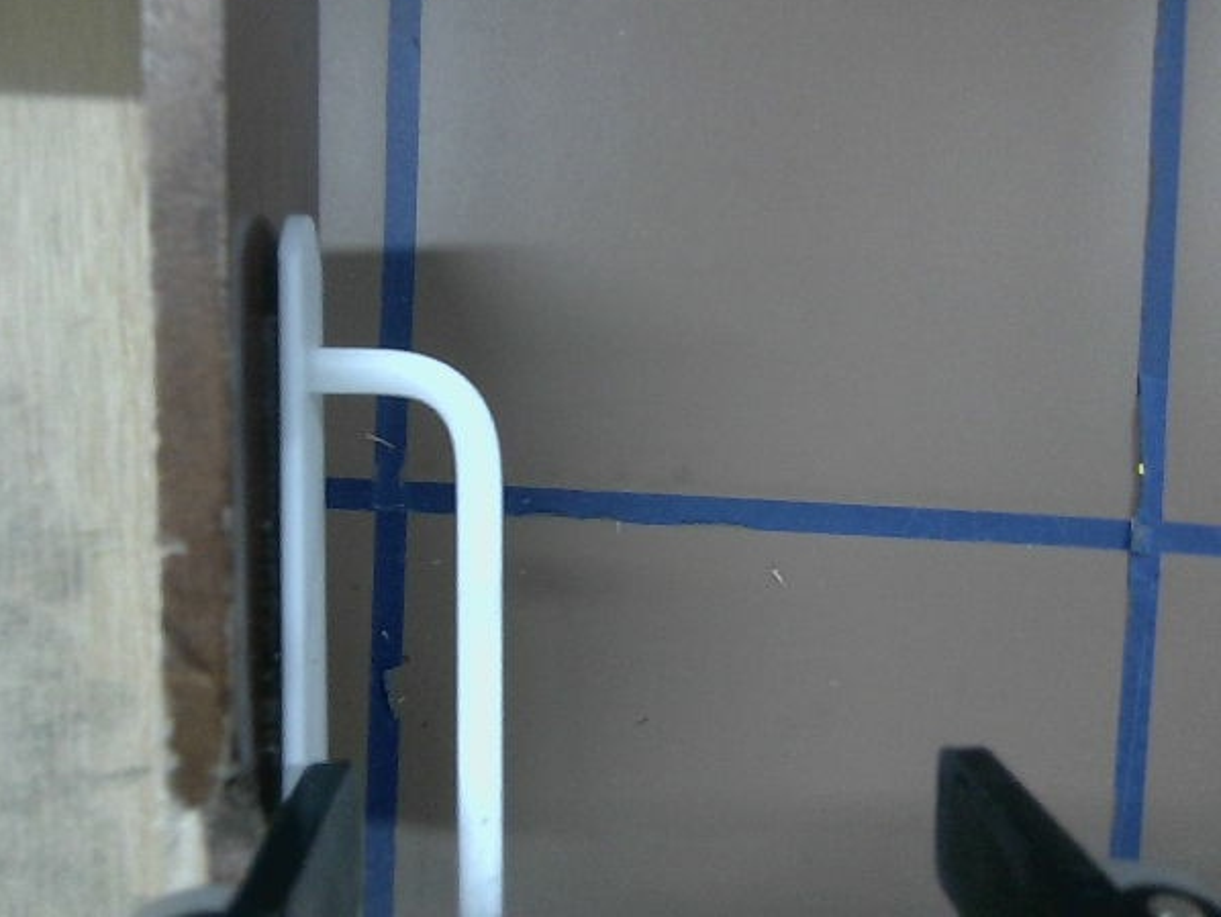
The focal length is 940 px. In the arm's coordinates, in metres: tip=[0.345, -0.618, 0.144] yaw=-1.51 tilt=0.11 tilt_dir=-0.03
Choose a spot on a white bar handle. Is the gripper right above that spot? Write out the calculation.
White bar handle: pixel (315, 370)
Where the gripper would land: (607, 616)
Error right in the image ≈ -0.052 m
Error up in the image ≈ 0.068 m
Image right, in the arm's axes = (cos(yaw), sin(yaw)) = (cos(-1.51), sin(-1.51)) = (0.061, -0.998)
Image up, in the arm's axes = (-sin(yaw), cos(yaw)) = (0.998, 0.061)
Move = error right × image right + error up × image up = -0.052 × (0.061, -0.998) + 0.068 × (0.998, 0.061) = (0.065, 0.056) m
Target = tip + move = (0.345, -0.618) + (0.065, 0.056) = (0.410, -0.562) m
Distance to move = √(0.065² + 0.056²) = 0.086 m
Lined up (within 0.02 m)? 0.086 ≥ 0.02, so no
